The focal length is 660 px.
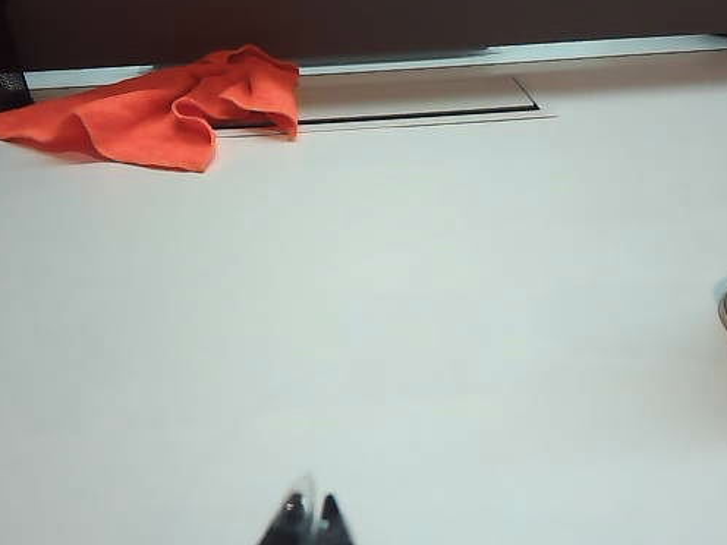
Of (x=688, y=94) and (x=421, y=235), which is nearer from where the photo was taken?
(x=421, y=235)

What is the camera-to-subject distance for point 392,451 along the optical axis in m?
0.276

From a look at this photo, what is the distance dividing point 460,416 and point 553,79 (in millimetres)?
458

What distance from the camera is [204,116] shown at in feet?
1.862

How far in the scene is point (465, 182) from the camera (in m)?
0.474

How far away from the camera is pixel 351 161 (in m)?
0.509

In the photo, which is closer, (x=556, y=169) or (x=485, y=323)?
(x=485, y=323)

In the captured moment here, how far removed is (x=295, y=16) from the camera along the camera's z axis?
2.091 feet

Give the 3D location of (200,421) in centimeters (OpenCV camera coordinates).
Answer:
(-7.2, 6.5, 29.6)

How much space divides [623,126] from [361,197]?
24.0 cm

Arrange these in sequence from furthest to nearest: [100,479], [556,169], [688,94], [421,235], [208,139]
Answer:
[688,94]
[208,139]
[556,169]
[421,235]
[100,479]

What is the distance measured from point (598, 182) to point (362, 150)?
18.0 centimetres

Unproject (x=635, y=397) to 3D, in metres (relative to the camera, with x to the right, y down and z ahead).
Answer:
(0.120, 0.055, 0.295)

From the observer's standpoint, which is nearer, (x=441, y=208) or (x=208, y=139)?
(x=441, y=208)

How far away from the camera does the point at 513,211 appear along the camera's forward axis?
43.7 cm

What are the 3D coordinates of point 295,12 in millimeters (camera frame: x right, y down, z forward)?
(-65, -250, 635)

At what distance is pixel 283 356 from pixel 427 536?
118mm

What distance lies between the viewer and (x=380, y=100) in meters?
0.616

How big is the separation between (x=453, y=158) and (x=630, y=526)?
32.0cm

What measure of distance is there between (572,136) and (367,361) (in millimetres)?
309

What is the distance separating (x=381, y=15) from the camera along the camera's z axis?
0.643 meters

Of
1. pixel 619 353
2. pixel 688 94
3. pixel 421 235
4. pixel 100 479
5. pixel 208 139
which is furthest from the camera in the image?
pixel 688 94

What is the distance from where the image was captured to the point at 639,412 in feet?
0.947
